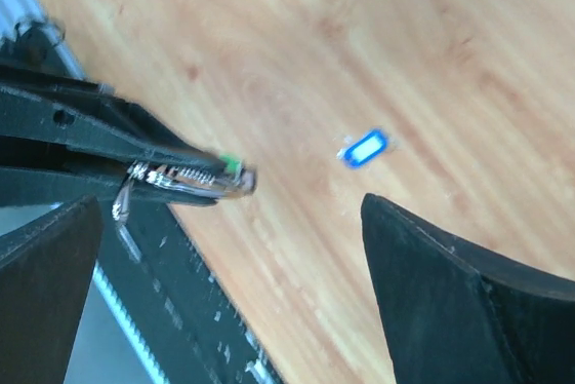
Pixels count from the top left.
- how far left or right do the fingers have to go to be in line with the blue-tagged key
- 6.0 inches to the right
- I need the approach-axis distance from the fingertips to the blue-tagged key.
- Roughly 8.7 inches
